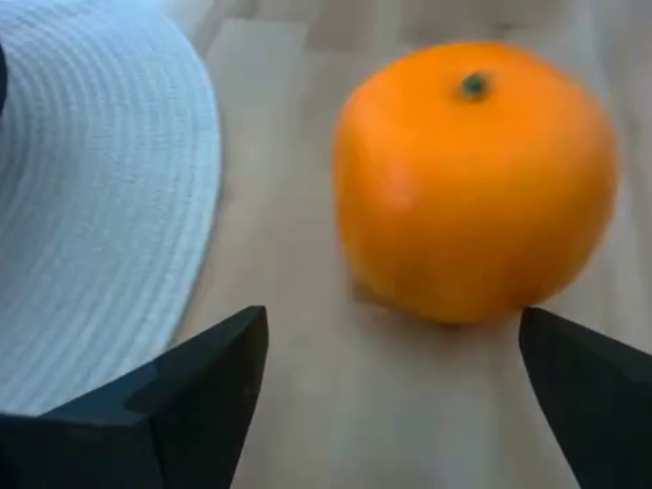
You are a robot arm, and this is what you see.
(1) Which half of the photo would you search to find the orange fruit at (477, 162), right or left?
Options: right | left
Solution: right
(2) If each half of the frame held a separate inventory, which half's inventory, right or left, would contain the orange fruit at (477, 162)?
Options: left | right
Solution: right
